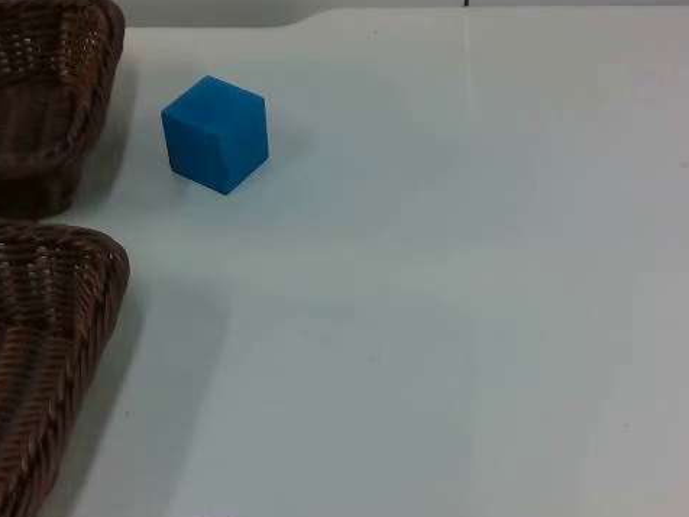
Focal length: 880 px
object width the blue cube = 3.1 inches.
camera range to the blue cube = 21.7 inches.
